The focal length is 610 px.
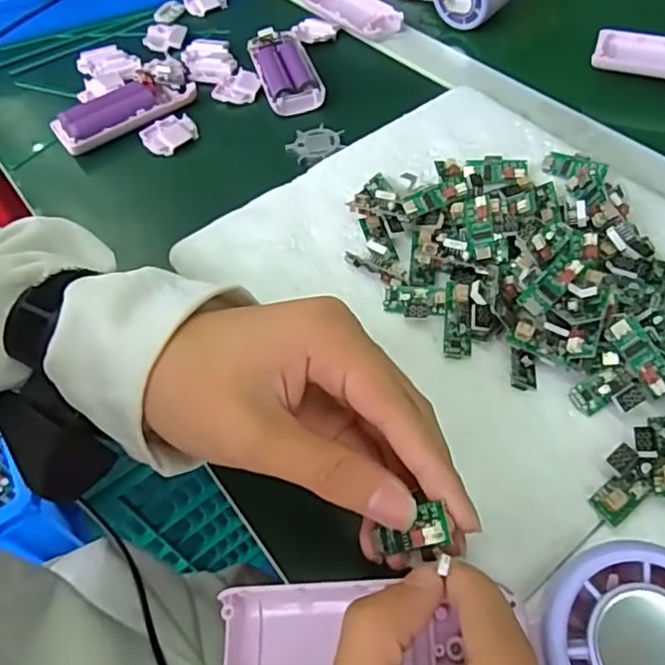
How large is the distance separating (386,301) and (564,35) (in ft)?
2.590

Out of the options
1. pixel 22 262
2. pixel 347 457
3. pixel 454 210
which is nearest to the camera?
pixel 347 457

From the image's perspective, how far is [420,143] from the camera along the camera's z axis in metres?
0.405

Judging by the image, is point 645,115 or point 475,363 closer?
point 475,363

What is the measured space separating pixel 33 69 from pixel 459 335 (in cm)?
46.6

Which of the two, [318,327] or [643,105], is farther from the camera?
[643,105]

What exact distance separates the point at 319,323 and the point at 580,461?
0.132 metres

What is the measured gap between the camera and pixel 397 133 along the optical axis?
0.415m

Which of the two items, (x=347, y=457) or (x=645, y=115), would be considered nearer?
(x=347, y=457)

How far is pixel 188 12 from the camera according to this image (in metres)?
0.576

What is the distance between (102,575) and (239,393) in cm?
23.6

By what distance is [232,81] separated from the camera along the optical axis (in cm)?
48.9

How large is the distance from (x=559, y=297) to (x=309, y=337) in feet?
0.441

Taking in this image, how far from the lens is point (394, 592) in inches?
7.82

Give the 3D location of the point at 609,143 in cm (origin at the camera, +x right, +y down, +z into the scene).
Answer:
(18.8, -12.8, 39.0)

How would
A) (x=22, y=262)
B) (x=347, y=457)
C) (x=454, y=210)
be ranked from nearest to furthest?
(x=347, y=457) < (x=22, y=262) < (x=454, y=210)

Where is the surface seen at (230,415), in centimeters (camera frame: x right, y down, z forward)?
(-3.5, 2.9, 22.6)

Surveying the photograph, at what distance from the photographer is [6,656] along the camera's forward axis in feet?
0.993

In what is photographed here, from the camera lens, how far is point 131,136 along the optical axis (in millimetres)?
465

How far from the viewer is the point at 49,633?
1.038ft

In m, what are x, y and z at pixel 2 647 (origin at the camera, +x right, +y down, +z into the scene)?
(-0.144, 0.138, 0.302)

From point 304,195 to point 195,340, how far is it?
0.178m

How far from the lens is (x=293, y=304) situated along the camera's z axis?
0.778 ft
